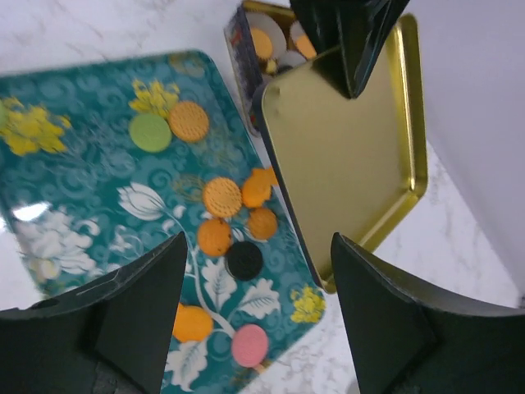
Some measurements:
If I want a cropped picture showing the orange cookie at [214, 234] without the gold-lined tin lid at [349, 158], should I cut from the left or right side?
Right.

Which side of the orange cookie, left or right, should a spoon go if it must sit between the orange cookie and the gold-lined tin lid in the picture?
Right.

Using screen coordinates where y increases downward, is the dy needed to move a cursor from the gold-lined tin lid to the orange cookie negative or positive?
Positive.

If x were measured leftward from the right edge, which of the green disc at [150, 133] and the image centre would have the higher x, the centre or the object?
The object.

